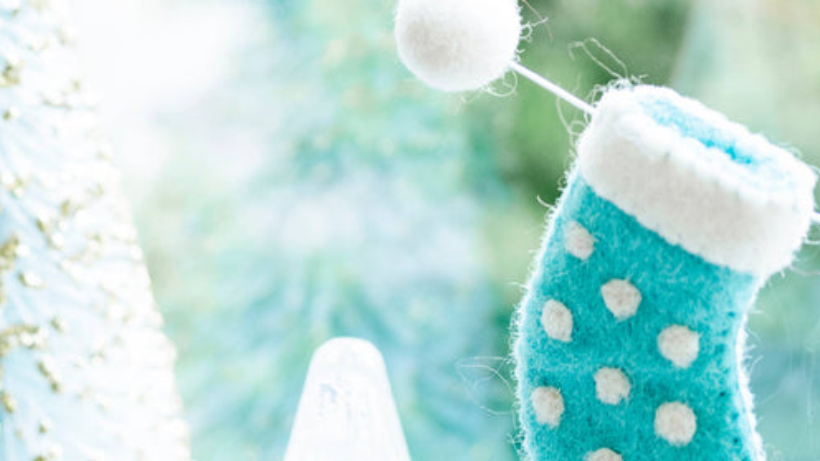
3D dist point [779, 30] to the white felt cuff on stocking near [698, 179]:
6.9 inches
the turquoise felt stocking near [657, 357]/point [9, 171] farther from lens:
Point [9, 171]
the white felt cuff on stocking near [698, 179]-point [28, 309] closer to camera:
The white felt cuff on stocking near [698, 179]
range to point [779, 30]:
25.6 inches
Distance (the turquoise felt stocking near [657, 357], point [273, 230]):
9.9 inches
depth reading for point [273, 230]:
28.8 inches
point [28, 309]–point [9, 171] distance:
1.1 inches
